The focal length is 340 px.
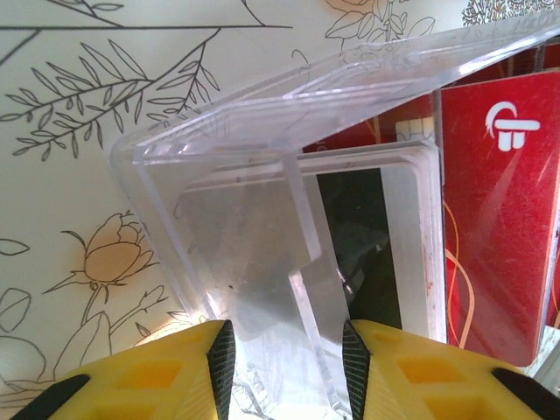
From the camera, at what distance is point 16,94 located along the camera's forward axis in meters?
0.07

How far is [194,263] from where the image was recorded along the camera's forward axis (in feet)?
0.32

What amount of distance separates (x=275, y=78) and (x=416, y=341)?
0.264ft

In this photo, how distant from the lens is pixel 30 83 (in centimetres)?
6.7

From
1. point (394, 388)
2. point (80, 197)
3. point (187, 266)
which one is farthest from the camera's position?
point (187, 266)

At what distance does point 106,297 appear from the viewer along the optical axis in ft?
0.28

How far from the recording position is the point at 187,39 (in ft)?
0.28

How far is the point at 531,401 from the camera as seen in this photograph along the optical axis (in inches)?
2.09

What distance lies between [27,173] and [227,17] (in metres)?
0.06

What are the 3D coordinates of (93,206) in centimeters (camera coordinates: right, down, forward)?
(-4.5, -0.1, 7.9)

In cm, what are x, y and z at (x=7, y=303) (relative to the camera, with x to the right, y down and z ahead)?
(-6.0, 2.0, 7.4)

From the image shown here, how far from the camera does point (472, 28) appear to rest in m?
0.16

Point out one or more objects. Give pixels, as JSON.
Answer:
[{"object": "red card", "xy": [499, 219]}]

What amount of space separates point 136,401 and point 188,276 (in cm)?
4.5

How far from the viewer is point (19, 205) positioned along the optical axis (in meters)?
0.07

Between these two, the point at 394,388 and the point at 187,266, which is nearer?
the point at 394,388

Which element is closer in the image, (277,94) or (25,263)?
(25,263)

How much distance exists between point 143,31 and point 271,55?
3.6cm
